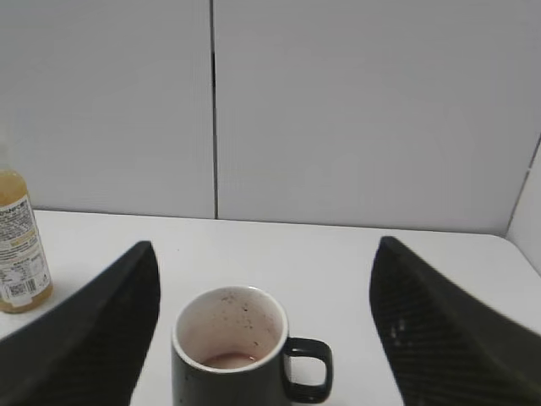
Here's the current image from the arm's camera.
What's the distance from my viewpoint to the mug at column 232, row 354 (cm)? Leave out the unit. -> 34.7
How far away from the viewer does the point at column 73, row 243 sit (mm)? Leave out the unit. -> 503
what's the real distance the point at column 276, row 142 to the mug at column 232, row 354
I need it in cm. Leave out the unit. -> 25.8
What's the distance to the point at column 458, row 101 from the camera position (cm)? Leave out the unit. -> 47.9
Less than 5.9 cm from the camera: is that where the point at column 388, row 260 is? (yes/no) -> No
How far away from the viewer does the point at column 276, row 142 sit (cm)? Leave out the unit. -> 51.2
